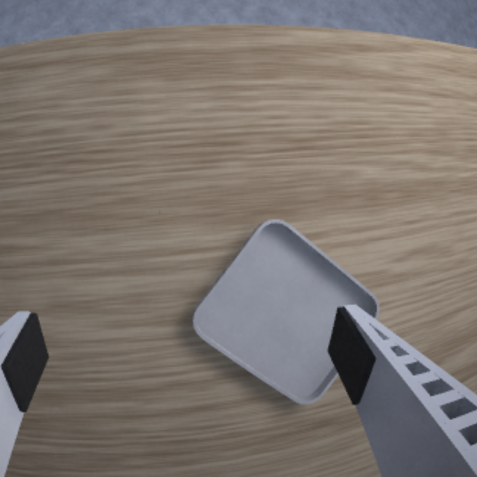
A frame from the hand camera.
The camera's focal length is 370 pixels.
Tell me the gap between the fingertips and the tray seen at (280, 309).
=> 272 mm
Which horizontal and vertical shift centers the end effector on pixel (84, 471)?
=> Left 108 mm; down 304 mm
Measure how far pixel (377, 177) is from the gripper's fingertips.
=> 346 mm
